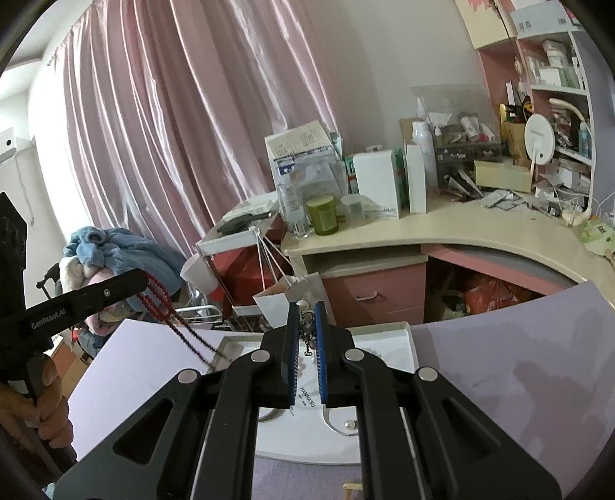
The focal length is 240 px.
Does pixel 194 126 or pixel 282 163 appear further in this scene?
pixel 194 126

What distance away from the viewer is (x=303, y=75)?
70.9 cm

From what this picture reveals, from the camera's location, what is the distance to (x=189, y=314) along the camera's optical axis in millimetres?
858

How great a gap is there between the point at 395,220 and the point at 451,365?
0.459 m

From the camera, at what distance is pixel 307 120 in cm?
83.5

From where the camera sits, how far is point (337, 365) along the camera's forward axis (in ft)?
0.248

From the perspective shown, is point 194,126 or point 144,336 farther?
point 194,126

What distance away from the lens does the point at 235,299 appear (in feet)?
2.477

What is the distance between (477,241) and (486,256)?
58 millimetres

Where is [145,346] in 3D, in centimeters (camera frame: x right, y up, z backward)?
(-37.7, -22.4, -42.3)

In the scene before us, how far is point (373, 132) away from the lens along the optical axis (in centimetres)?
82.1

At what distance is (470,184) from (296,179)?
0.552m

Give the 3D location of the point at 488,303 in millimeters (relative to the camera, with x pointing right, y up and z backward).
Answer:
(662, -194, -663)

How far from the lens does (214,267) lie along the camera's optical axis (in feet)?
2.267

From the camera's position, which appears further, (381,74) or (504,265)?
(381,74)

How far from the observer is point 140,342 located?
441 millimetres

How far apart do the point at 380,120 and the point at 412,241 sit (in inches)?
21.33
